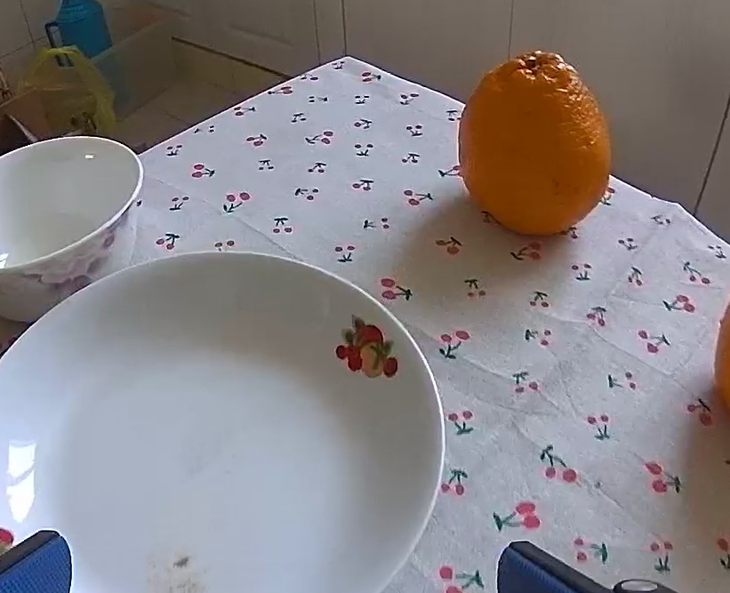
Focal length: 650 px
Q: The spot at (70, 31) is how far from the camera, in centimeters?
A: 146 centimeters
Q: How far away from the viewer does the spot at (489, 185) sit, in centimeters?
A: 33 centimeters
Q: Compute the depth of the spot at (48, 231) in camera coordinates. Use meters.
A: 0.33 meters
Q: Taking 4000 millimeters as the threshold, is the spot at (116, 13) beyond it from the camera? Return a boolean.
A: false
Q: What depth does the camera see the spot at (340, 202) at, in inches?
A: 14 inches
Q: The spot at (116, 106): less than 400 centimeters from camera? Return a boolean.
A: true
